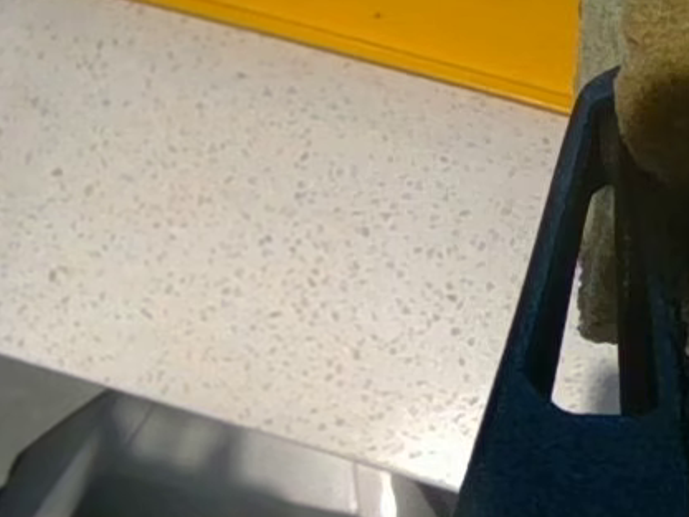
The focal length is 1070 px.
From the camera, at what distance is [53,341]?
1.689 ft

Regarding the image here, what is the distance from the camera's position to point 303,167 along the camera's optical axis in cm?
50.5

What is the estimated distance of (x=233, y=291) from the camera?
1.645 feet

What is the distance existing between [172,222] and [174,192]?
0.045ft

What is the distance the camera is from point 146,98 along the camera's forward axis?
526 millimetres

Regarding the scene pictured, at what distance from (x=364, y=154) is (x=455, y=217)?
52mm

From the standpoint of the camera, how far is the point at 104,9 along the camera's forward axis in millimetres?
538

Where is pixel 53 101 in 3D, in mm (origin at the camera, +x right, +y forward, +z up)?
(-132, 535, 75)

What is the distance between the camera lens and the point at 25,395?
1424 millimetres

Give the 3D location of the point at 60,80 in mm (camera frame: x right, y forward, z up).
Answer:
(-130, 536, 86)

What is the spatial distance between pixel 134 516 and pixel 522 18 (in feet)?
2.569

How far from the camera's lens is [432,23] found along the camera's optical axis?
1.648ft

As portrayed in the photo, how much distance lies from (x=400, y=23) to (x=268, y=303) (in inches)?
5.62

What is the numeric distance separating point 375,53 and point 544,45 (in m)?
0.079

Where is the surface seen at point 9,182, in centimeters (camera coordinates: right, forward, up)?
(-14.9, 53.2, 3.7)

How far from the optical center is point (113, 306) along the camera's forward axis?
20.14 inches

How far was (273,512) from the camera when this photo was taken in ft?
3.628
